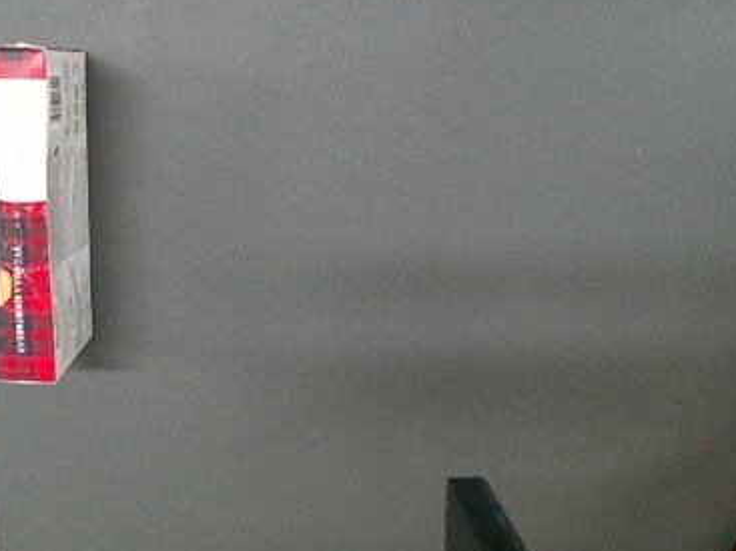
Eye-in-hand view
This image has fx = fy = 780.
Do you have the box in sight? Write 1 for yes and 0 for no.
1

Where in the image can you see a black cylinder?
No black cylinder in this image.

